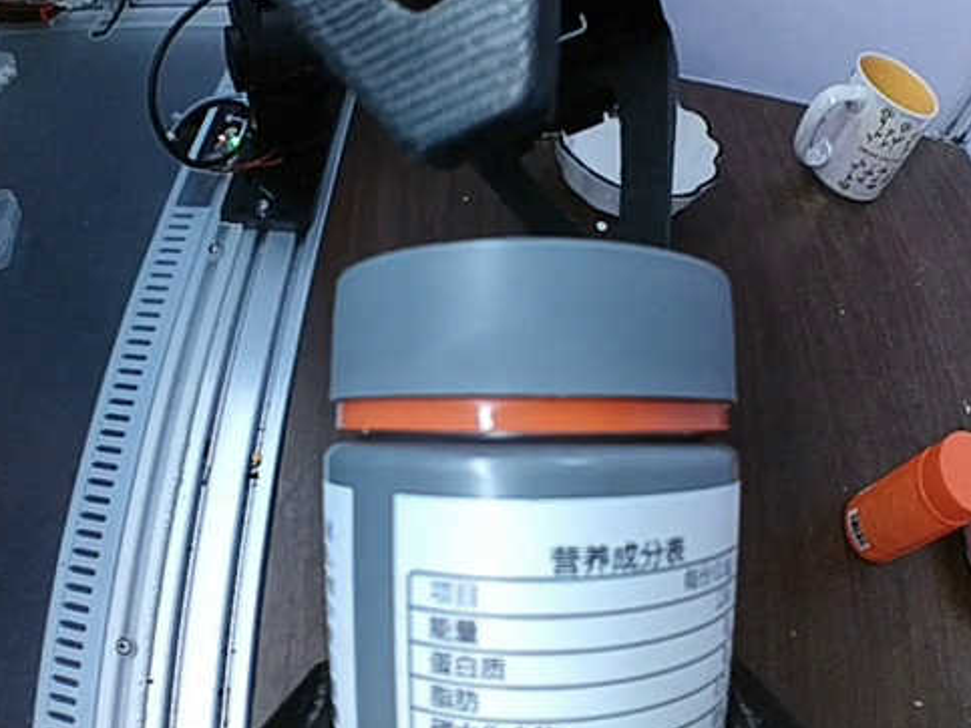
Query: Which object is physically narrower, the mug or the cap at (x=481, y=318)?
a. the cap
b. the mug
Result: a. the cap
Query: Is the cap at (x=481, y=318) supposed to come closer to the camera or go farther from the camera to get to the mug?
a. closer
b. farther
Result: b. farther
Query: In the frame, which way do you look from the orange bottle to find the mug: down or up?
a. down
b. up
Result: b. up
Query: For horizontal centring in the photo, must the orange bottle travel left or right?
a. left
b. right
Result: a. left
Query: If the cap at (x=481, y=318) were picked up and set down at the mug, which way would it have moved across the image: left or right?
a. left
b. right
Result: b. right
